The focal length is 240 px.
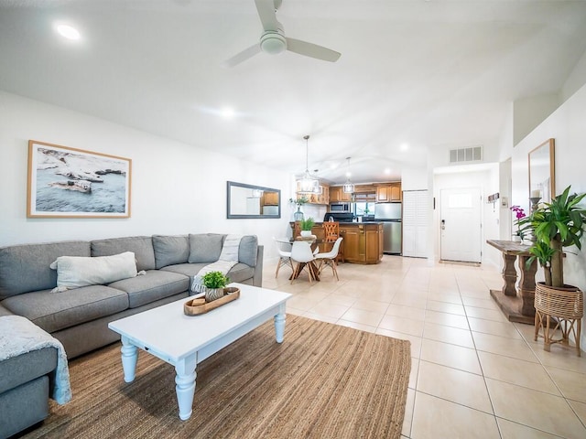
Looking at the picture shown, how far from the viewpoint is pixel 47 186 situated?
256cm

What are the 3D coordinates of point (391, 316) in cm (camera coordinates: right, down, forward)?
(113, 112, 275)

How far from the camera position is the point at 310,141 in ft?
15.2

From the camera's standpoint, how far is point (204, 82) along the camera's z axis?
104 inches

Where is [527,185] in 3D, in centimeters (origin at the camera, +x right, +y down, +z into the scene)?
(313, -46, 318)

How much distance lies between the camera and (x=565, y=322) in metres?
2.13

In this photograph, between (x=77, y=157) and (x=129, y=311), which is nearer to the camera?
(x=129, y=311)

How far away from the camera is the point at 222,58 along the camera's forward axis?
231 centimetres

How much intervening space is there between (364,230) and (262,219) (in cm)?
250

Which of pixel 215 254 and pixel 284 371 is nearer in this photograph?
pixel 284 371

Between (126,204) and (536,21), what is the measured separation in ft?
16.0

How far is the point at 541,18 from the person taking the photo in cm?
218

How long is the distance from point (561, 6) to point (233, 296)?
12.4ft

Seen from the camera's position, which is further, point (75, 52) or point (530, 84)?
point (530, 84)

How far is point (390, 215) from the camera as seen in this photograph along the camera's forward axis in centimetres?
721

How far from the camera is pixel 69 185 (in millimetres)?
2719

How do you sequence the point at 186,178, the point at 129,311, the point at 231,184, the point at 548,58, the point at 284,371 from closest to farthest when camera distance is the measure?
the point at 284,371
the point at 129,311
the point at 548,58
the point at 186,178
the point at 231,184

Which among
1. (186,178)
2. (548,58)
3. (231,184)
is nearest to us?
(548,58)

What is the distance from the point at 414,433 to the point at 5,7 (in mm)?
3704

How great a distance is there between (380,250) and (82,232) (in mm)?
5895

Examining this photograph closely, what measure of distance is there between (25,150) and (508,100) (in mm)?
6117

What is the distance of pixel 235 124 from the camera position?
3.67 m

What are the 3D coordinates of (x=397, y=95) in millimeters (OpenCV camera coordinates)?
(1400, -1657, 3188)
